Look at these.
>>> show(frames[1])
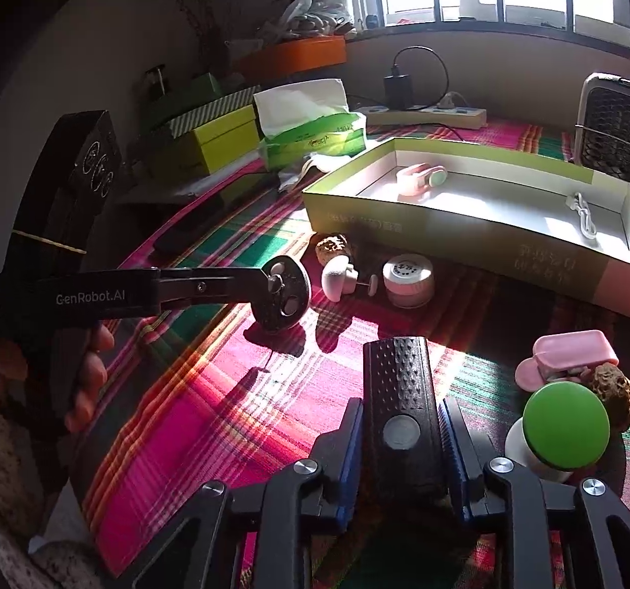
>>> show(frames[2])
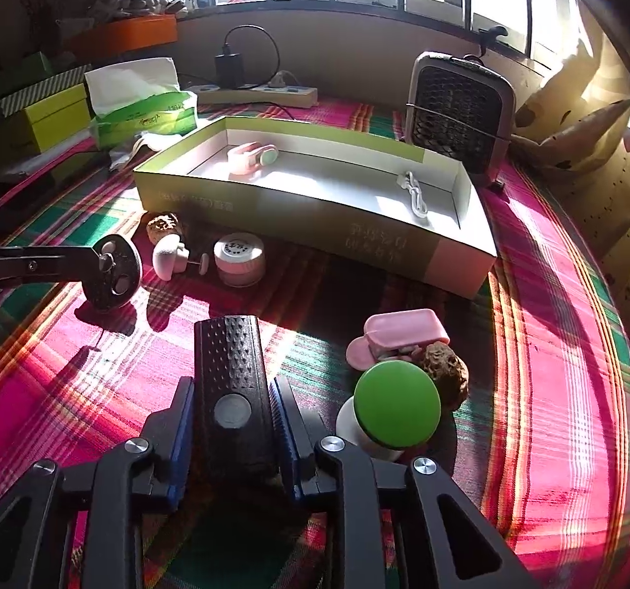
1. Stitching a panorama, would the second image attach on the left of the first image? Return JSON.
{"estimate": "no"}
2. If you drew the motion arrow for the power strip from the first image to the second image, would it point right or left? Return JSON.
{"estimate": "left"}
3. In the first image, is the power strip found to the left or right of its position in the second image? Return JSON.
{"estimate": "right"}
